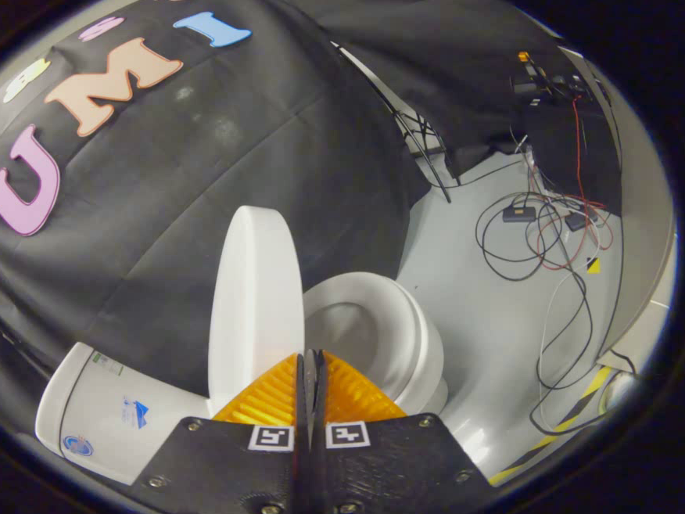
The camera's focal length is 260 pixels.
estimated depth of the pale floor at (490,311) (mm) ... 609
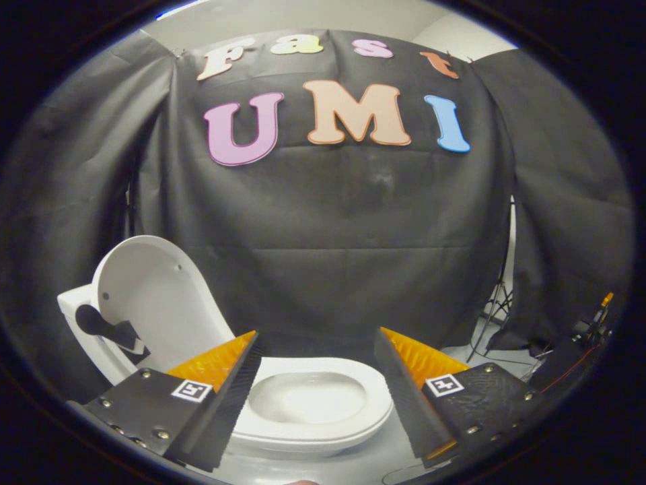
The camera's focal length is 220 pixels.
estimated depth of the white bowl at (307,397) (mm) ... 427
